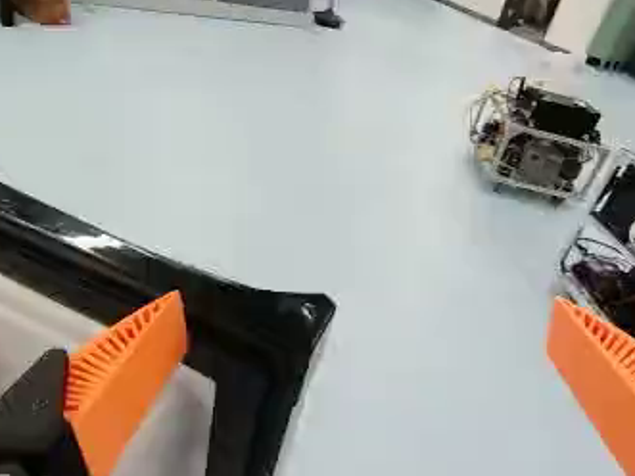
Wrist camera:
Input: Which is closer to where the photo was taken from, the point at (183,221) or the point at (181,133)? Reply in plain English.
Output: Between the point at (181,133) and the point at (183,221), the nearer to the camera turns out to be the point at (183,221).
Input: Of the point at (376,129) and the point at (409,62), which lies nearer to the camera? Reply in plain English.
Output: In the comparison between the point at (376,129) and the point at (409,62), the closer to the camera is the point at (376,129).
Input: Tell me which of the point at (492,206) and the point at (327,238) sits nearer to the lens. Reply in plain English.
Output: Of the point at (492,206) and the point at (327,238), the one in front from the camera's view is the point at (327,238).
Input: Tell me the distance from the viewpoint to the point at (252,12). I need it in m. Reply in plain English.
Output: In this image, the depth of the point at (252,12) is roughly 3.78 m.
